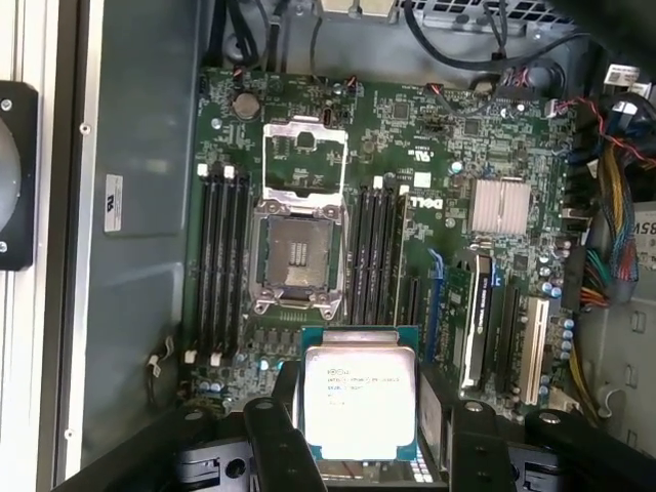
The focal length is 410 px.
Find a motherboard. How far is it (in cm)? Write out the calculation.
Pixel: (352, 204)
Edges: (189, 238), (579, 259)
Size in pixels = sqrt((579 - 189)^2 + (259 - 238)^2) = 391 px
Actual size ≈ 31.1 cm
Depth = focal length * actual size / size in pixels = 410 * 31.1 / 391 = 32.6 cm
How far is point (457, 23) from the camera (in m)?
0.34
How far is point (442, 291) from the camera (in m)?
0.31
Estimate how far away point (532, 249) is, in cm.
33.1
